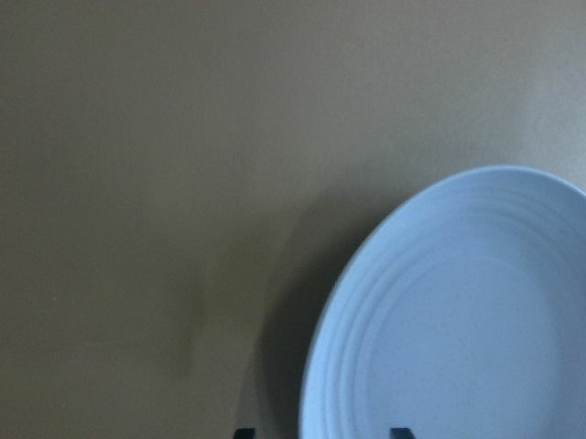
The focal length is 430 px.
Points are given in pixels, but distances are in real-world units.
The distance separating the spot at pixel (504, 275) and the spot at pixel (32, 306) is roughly 24 centimetres.
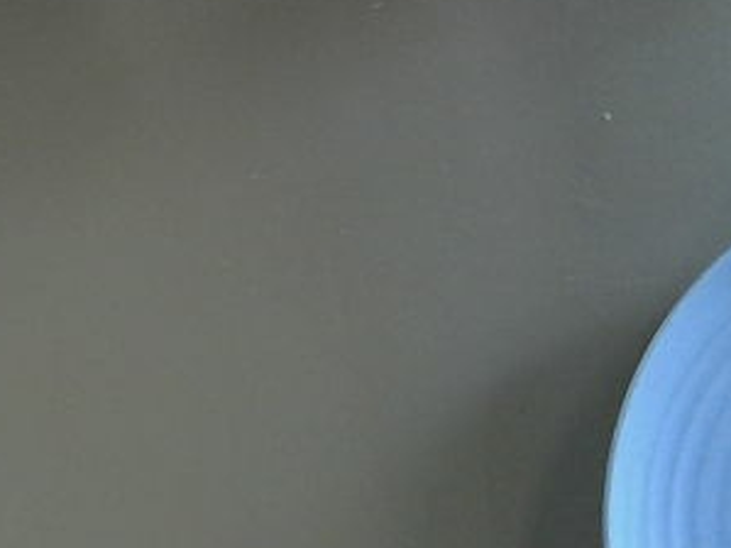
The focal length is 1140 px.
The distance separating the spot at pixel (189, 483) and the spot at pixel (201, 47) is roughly 15 centimetres.
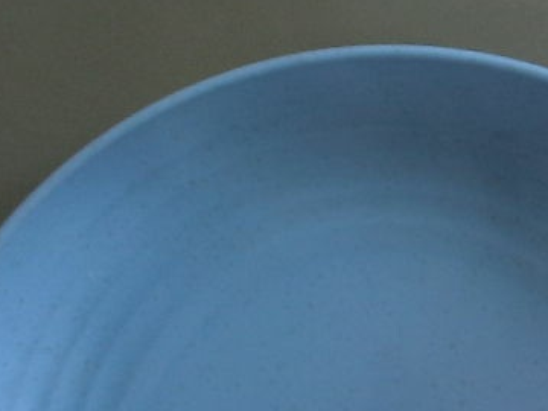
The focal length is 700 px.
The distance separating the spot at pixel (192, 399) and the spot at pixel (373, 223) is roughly 6 centimetres.
